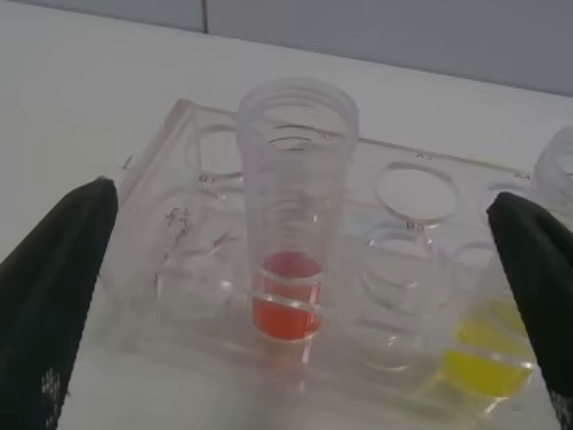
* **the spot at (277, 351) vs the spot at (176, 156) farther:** The spot at (176, 156)
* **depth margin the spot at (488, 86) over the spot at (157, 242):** 4.2 inches
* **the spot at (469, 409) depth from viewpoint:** 7.9 inches
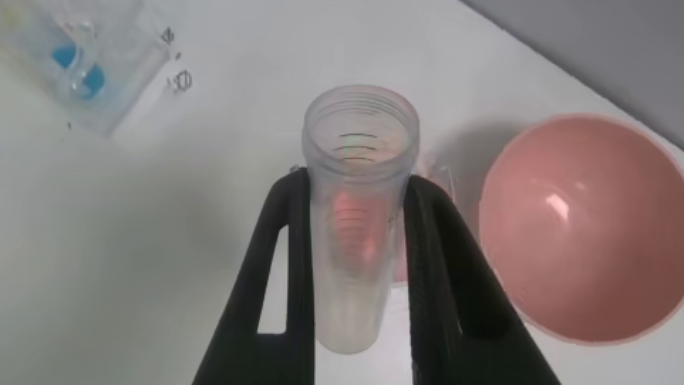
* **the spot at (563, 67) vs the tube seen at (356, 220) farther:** The spot at (563, 67)
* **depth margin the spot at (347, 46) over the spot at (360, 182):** 10.4 inches
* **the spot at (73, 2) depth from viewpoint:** 13.1 inches
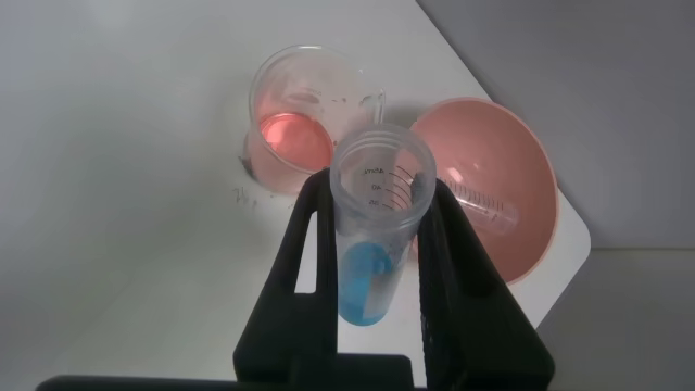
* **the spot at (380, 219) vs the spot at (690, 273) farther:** The spot at (690, 273)
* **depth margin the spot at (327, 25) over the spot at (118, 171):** 2.7 inches
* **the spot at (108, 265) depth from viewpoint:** 9.9 inches
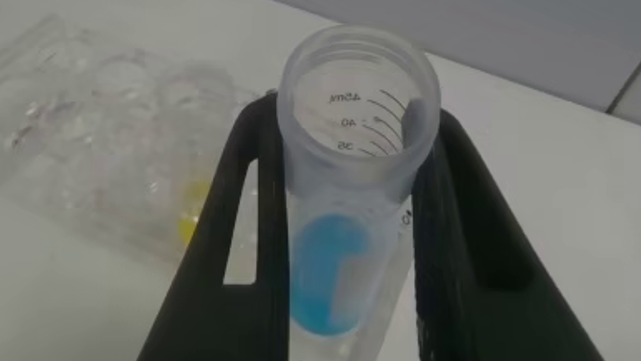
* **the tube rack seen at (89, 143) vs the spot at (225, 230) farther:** The tube rack seen at (89, 143)
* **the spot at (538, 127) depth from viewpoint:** 15.4 inches
